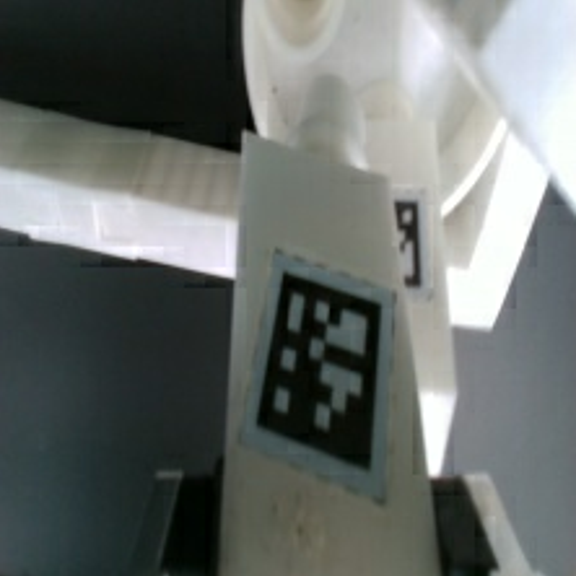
- From the point at (211, 302), how far is the point at (460, 393)?
(a) 7.7 cm
(b) 16.0 cm
- b
- Depth estimate for the point at (185, 299), please.
(a) 24.8 cm
(b) 17.3 cm
- a
- checking depth order, the point at (494, 185) or the point at (517, 507) nearer the camera?
(a) the point at (517, 507)
(b) the point at (494, 185)
- b
